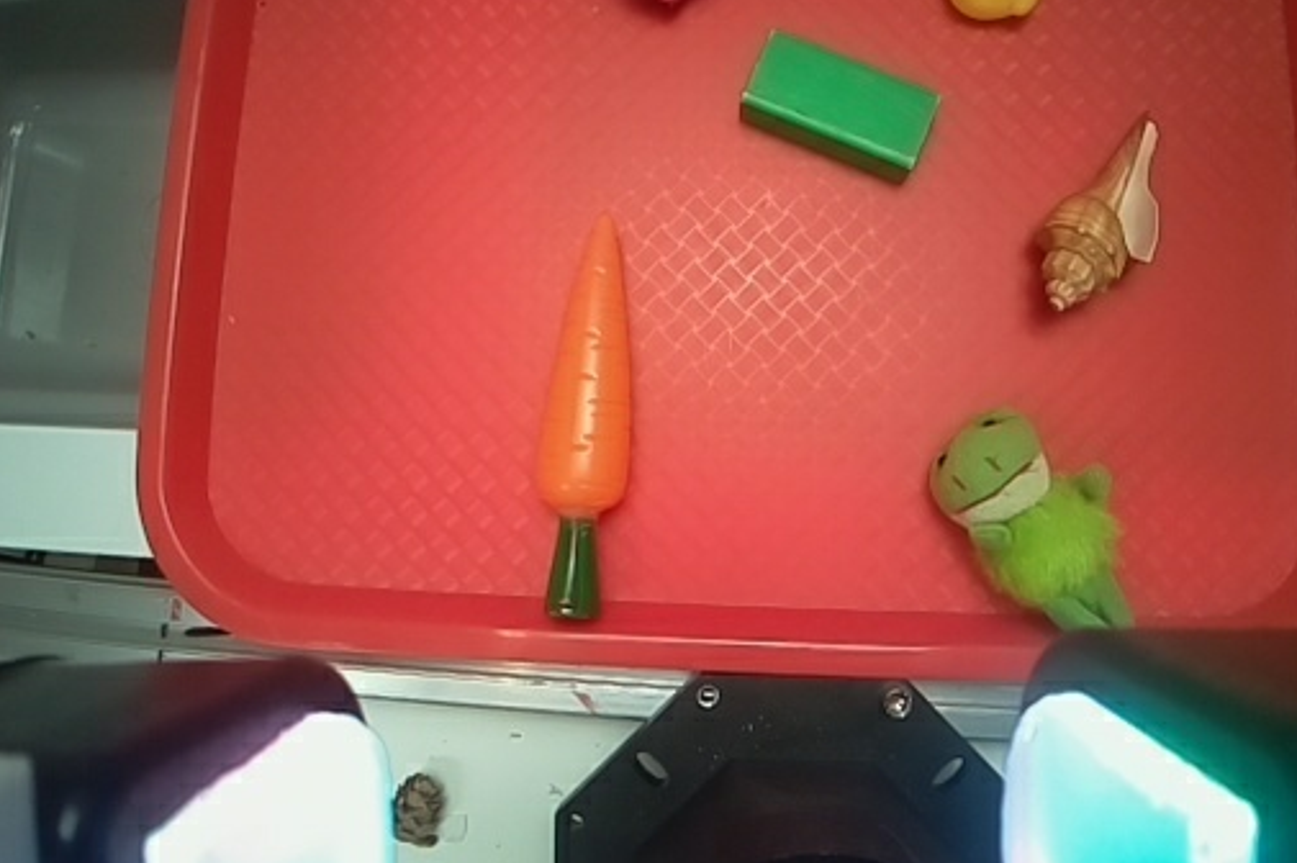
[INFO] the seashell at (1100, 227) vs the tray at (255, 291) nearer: The seashell.
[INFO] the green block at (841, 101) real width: 32 mm.
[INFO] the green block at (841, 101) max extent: 62 mm.
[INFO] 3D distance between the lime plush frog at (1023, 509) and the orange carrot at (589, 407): 137 mm.
